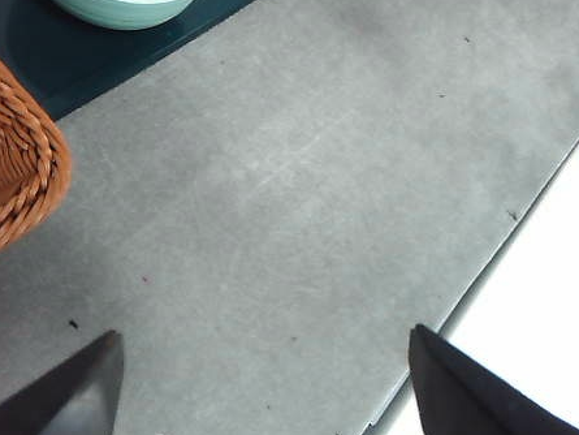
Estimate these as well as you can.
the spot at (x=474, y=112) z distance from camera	47.6 cm
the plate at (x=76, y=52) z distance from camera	35.4 cm
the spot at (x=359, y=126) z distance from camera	42.4 cm
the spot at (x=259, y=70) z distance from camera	40.8 cm
